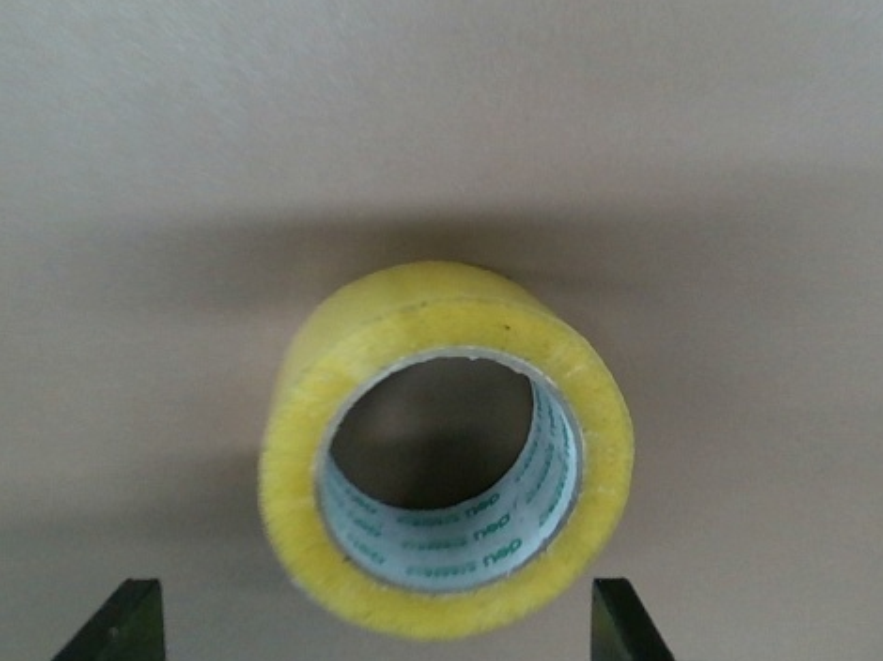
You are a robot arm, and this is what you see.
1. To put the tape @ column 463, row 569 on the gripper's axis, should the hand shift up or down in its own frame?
Shift down.
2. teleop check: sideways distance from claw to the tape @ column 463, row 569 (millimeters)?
Roughly 22 millimeters right for the tape @ column 463, row 569.
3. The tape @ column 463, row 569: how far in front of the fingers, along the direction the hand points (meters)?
0.064 meters along the approach axis.
